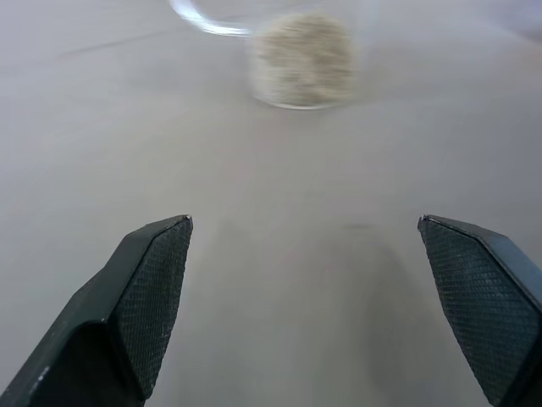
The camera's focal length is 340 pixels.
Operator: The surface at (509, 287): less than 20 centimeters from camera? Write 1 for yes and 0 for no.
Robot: 1
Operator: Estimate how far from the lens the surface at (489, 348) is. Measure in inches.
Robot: The surface at (489, 348) sits about 2.7 inches away.
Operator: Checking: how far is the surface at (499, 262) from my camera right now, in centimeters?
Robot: Close to 6.7 centimeters.
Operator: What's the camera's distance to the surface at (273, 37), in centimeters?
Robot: Close to 18.1 centimeters.
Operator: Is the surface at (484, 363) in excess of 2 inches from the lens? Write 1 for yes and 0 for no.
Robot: 1
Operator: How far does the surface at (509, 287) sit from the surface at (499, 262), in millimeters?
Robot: Estimated: 5 millimeters.
